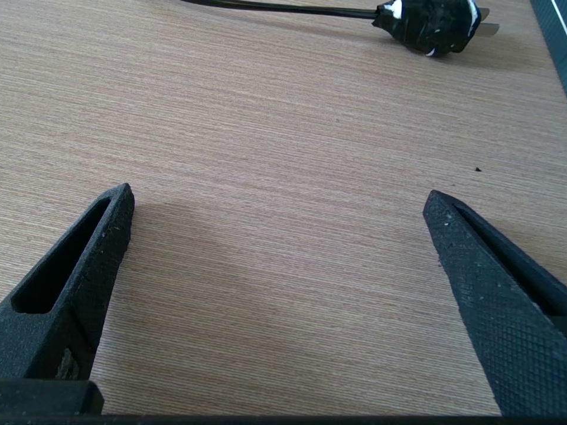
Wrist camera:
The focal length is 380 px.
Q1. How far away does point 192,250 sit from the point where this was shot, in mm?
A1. ~124mm

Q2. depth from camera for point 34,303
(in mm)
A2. ~74mm

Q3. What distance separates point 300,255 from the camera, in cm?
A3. ~12.9cm

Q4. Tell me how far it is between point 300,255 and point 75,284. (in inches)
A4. ~2.9in

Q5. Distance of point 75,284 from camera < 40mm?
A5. no

